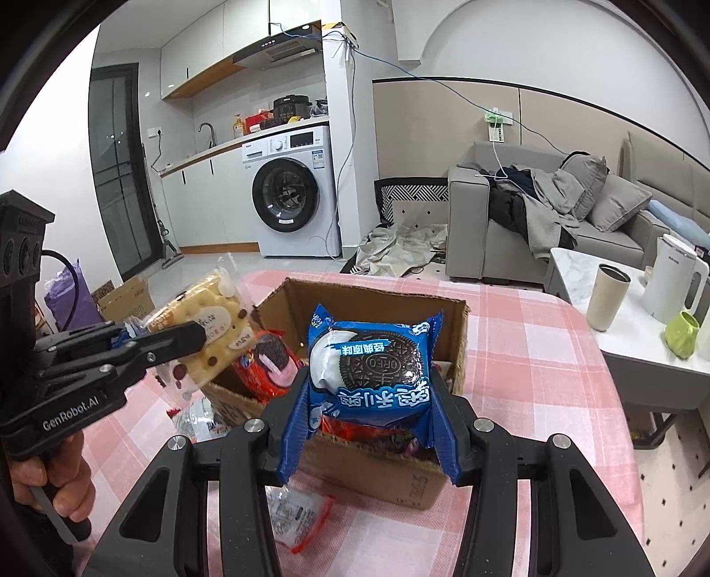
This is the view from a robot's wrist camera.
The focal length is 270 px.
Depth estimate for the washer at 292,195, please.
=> The washer at 292,195 sits 1.900 m from the camera.
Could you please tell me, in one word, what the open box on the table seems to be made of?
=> Cardboard
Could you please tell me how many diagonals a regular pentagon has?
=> A regular pentagon has five diagonals.
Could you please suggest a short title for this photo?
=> Grippers Handling Packaged Snacks
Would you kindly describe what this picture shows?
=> Two black grippers hold packaged snacks over an open box on a checked tablecloth, with a kitchen area and a grey sofa in the background.
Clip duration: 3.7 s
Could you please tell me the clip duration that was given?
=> 3.7 seconds
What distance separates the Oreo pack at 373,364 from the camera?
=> The depth of the Oreo pack at 373,364 is 0.105 m.
